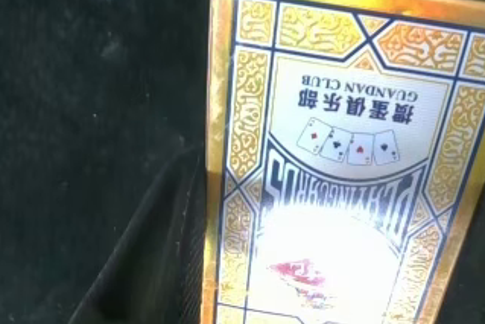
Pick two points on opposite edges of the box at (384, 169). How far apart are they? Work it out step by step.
Real size ≈ 6.3 cm
Endpoints: (208, 143), (483, 185)
Apparent size = sqrt((483 - 208)^2 + (185 - 143)^2) = 278 px
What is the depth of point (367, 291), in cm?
13.0
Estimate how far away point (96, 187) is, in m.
0.12
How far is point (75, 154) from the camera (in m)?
0.11
